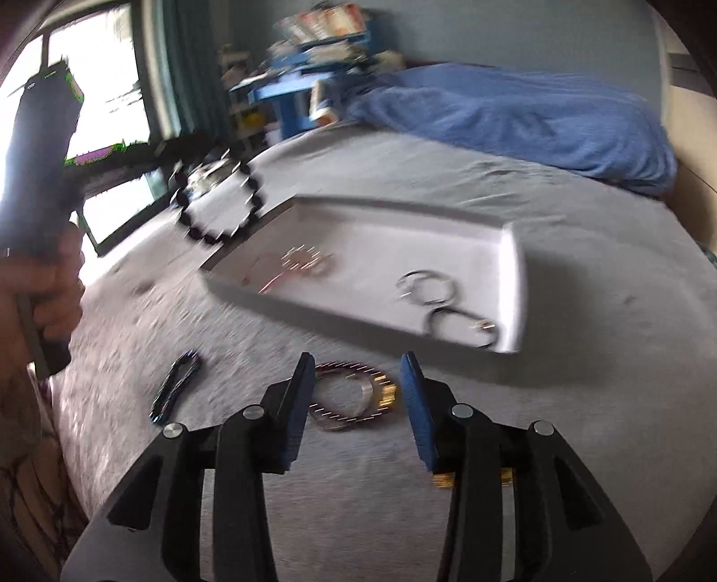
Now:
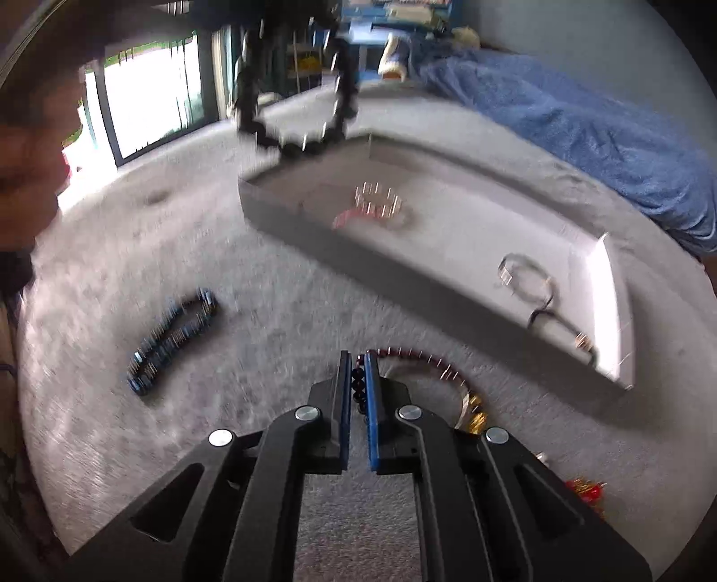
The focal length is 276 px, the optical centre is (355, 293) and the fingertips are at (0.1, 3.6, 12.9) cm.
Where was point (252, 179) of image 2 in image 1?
[206, 267]
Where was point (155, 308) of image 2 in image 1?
[160, 368]
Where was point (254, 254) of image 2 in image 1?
[221, 319]
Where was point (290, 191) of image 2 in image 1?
[236, 267]
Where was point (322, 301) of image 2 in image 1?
[267, 342]
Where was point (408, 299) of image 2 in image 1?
[323, 329]
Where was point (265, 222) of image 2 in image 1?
[225, 296]
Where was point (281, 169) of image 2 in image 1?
[221, 254]
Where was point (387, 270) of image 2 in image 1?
[305, 313]
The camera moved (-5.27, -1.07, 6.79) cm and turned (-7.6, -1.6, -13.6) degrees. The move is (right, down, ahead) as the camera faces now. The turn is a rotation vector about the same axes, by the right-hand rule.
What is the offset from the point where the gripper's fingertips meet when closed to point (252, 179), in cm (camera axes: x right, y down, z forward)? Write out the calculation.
Match in image 1: (206, 267)
Lens distortion: too large to triangulate
Depth by eye ≈ 19.0 cm
Right of the camera ≈ -7.9 cm
Down from the camera ≈ -8.8 cm
Offset = (right, down, depth) − fingertips = (-7.9, -8.8, 19.0) − (0.1, 3.6, 12.9) = (-8.0, -12.4, 6.1) cm
Between the fingers? no
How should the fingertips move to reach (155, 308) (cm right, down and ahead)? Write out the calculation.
Match in image 1: (160, 368)
Lens distortion: too large to triangulate
Depth by eye ≈ 14.6 cm
Right of the camera ≈ -13.1 cm
Down from the camera ≈ 1.0 cm
Offset = (right, down, depth) − fingertips = (-13.1, 1.0, 14.6) − (0.1, 3.6, 12.9) = (-13.2, -2.6, 1.7) cm
Between the fingers? no
